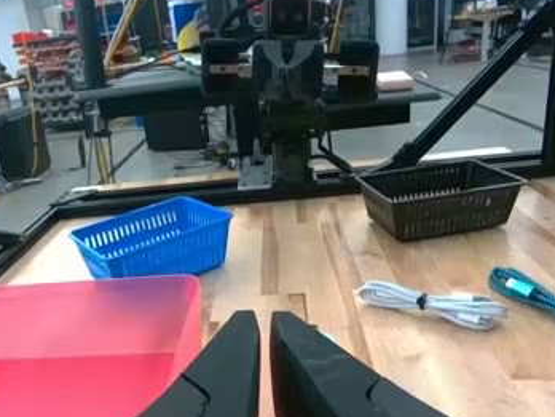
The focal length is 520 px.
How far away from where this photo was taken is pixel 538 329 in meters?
0.44

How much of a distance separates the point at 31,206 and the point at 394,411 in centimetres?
327.4

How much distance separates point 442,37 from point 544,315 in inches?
159.10

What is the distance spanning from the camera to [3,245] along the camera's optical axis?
0.72 meters

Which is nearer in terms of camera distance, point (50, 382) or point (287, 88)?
point (50, 382)

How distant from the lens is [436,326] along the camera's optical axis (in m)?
0.46

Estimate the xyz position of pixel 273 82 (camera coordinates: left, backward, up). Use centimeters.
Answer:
(0.8, -69.5, 16.5)

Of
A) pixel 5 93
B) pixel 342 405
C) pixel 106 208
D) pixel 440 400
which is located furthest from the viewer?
pixel 5 93

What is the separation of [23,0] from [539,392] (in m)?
4.49

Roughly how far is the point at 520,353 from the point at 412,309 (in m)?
0.10

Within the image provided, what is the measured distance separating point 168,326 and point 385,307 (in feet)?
0.66

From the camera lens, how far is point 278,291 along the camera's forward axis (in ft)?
1.74

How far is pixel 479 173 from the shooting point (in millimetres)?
708

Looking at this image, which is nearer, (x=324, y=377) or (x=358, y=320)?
(x=324, y=377)

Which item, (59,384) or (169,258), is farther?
(169,258)

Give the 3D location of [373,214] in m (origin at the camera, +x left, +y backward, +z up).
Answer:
(-0.120, -0.677, -0.009)

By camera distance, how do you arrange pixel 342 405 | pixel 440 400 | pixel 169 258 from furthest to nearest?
1. pixel 169 258
2. pixel 440 400
3. pixel 342 405

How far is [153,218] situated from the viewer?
67.3 cm

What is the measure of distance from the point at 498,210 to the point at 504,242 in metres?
0.05

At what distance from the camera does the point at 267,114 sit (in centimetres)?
72.6

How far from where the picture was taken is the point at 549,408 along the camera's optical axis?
0.36 meters

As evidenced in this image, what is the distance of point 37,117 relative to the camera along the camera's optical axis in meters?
3.79

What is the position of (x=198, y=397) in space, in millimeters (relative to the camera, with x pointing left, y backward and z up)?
(10, -66, -25)
